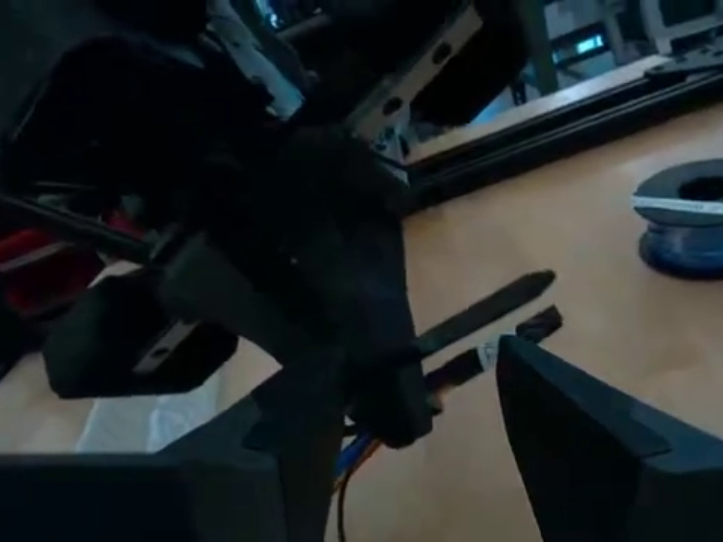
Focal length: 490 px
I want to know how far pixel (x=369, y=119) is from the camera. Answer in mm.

Its depth is about 142 mm.

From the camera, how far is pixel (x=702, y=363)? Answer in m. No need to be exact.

Roughly 0.20 m.

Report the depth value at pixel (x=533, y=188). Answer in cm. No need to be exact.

The depth is 39 cm.

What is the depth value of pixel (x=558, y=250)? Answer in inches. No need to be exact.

Somewhere near 12 in.

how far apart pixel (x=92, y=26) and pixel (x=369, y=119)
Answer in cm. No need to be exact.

It's about 7 cm.

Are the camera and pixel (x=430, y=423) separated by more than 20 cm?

nope

